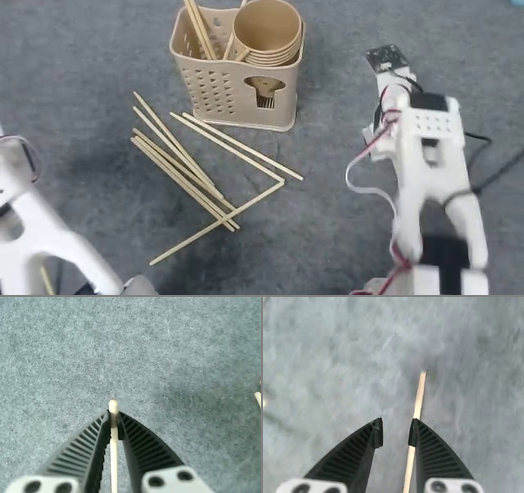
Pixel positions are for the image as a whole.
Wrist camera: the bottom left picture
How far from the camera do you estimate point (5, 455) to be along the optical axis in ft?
0.807

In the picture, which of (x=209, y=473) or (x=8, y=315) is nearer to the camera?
(x=209, y=473)

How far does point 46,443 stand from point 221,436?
0.687ft

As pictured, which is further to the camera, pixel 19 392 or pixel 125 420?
pixel 19 392

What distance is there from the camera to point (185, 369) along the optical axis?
0.211 m

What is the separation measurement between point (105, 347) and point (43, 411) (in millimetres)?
115

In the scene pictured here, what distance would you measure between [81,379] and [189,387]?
0.131m

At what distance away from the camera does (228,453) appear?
0.198m

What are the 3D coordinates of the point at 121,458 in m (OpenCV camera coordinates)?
(-0.010, 0.074, 0.217)

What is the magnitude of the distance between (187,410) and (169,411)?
2.0 cm

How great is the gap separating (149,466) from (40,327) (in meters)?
0.244

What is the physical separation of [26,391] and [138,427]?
0.197 meters

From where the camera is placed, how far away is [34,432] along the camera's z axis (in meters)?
0.240

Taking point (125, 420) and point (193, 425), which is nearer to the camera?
point (125, 420)

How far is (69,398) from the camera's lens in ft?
0.770

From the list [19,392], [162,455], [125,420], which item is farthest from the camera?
[19,392]

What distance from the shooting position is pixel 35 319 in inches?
9.89

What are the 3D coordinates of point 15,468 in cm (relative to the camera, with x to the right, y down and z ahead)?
(-15.0, 9.6, 24.2)

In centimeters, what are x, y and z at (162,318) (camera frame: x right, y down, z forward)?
(3.9, -9.2, 22.1)

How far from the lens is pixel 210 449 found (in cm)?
20.1

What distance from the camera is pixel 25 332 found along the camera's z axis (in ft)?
0.829

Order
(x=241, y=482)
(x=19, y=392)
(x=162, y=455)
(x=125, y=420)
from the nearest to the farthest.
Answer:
(x=162, y=455) → (x=125, y=420) → (x=241, y=482) → (x=19, y=392)

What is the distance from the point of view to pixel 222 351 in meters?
0.206
